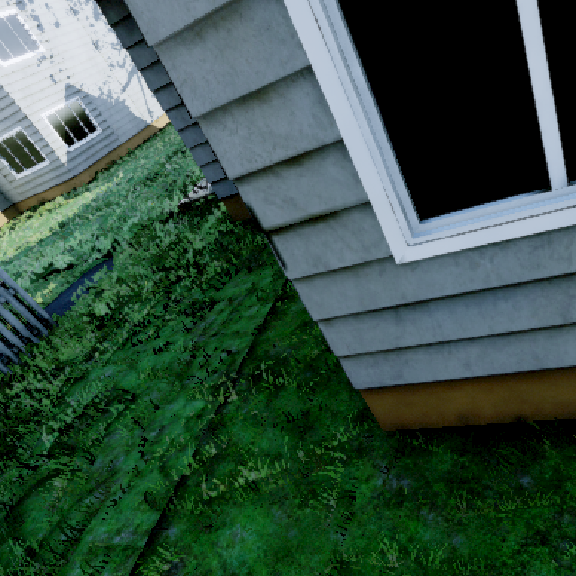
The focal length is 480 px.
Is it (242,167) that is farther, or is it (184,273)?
(184,273)

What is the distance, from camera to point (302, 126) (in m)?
1.69

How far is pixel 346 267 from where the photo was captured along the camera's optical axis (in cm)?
201

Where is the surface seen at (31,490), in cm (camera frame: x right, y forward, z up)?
(-209, 413, -169)

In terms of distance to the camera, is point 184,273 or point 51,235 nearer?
point 184,273

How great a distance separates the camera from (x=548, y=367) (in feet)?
6.44

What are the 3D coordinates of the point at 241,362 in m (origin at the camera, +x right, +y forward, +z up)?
(-0.38, 4.11, -0.65)

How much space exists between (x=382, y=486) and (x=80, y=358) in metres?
4.45

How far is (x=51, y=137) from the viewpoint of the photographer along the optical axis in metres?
18.0

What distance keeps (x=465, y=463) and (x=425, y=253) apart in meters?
1.21

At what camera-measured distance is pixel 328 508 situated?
2512 mm

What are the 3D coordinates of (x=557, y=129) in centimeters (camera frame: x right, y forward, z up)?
(85, 143, 50)

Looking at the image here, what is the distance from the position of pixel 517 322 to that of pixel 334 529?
55.8 inches

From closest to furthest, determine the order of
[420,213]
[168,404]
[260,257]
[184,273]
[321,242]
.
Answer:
[420,213], [321,242], [168,404], [260,257], [184,273]

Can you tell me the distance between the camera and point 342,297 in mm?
2113

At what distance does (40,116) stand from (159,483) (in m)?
17.8

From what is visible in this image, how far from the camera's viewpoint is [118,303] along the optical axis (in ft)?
21.9

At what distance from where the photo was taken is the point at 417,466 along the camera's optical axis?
95.8 inches

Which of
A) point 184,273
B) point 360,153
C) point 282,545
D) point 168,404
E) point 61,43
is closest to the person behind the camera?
point 360,153

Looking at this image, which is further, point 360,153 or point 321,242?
point 321,242

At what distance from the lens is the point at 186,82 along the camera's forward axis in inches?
68.5

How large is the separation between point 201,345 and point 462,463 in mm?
2955

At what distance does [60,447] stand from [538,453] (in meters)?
3.84
